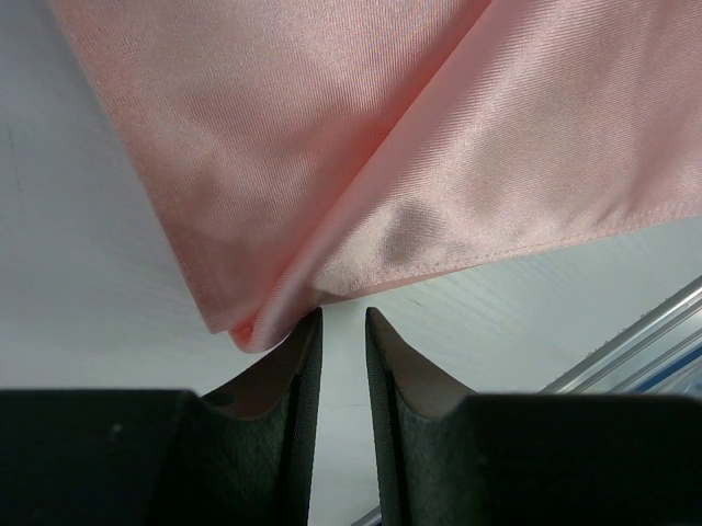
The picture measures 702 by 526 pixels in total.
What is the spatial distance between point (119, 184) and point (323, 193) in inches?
2.10

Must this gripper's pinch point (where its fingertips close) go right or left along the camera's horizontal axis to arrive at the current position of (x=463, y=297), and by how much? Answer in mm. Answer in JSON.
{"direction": "right", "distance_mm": 47}

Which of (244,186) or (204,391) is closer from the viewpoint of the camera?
(244,186)

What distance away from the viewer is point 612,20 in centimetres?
11.0

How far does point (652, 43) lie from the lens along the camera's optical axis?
0.119 m

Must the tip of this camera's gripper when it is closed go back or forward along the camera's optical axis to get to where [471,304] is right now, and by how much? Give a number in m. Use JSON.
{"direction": "forward", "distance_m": 0.025}

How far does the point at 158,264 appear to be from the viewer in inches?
5.01

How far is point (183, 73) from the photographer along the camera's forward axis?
0.312ft

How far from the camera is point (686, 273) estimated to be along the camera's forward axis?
19.8cm

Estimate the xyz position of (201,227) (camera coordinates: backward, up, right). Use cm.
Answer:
(-12.1, 1.1, -4.3)

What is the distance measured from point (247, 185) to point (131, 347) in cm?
7.4

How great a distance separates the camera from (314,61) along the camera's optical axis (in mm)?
100

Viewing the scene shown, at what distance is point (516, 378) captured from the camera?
22.2cm

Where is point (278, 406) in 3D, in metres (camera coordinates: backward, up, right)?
(-0.068, -0.022, -0.012)

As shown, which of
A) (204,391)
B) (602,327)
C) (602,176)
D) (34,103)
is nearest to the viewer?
(34,103)

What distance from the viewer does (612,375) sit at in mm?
246

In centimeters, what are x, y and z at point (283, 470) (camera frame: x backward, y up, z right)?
(-6.1, -2.9, -1.0)

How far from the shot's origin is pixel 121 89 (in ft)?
0.309

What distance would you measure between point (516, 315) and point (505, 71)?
110mm

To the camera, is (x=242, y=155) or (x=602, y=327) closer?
(x=242, y=155)

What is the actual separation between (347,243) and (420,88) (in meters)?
0.050

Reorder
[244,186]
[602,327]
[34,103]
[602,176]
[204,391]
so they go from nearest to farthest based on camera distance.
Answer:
[34,103] → [244,186] → [602,176] → [204,391] → [602,327]

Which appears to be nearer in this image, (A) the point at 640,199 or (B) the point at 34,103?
(B) the point at 34,103

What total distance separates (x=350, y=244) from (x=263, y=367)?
0.056 m

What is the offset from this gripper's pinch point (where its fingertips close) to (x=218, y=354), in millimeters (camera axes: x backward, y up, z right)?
(-8, -15, -46)

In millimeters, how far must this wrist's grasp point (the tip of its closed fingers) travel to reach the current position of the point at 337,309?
8

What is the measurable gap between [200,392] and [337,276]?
0.076 m
